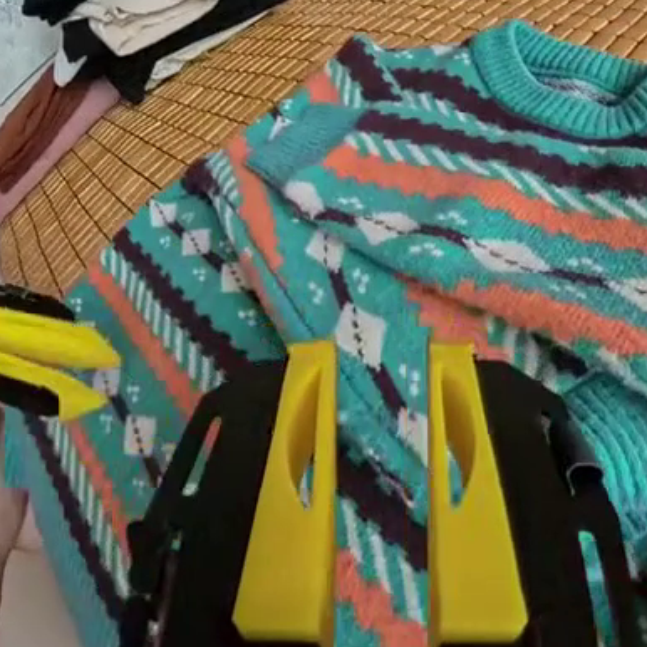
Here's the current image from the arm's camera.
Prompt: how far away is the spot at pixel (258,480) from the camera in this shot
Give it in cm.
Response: Close to 8.1 cm.

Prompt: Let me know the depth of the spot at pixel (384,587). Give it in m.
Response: Estimated at 0.212 m.

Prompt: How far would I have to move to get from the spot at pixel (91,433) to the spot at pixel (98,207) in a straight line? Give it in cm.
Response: Roughly 36.0 cm in a straight line.

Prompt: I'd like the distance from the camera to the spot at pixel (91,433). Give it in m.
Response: Close to 0.351 m.

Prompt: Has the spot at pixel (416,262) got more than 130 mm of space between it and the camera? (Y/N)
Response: Y

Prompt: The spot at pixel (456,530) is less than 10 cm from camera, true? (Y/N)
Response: Y

